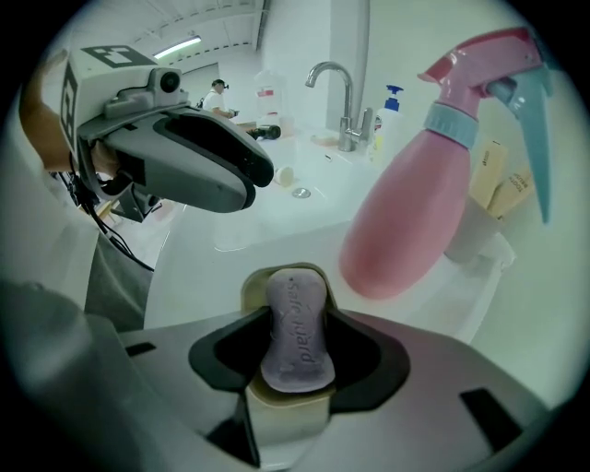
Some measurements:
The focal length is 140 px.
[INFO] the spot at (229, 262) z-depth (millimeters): 158
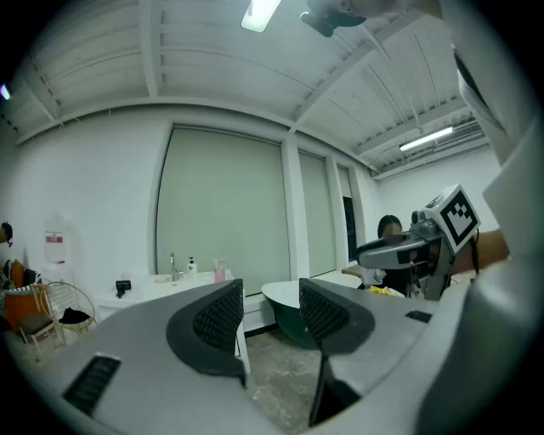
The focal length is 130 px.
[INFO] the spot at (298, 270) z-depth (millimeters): 1610
